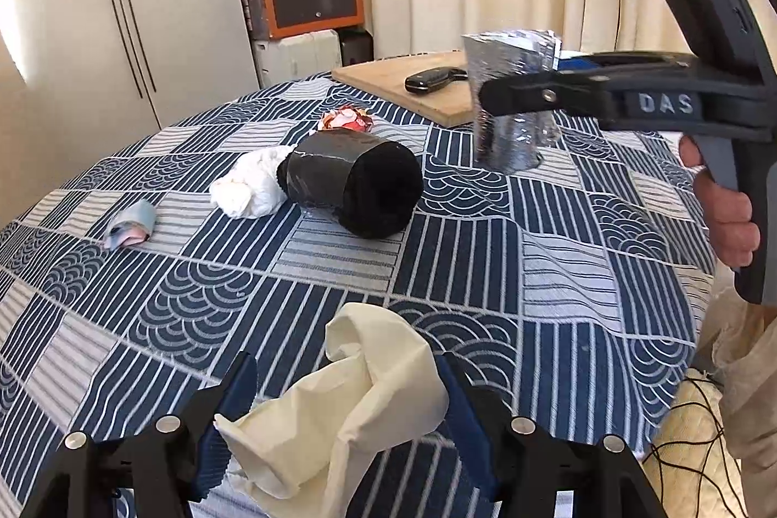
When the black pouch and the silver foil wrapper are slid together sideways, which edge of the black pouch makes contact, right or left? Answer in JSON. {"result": "right"}
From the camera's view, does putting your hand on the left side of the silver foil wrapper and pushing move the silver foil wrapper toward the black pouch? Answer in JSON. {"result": "no"}
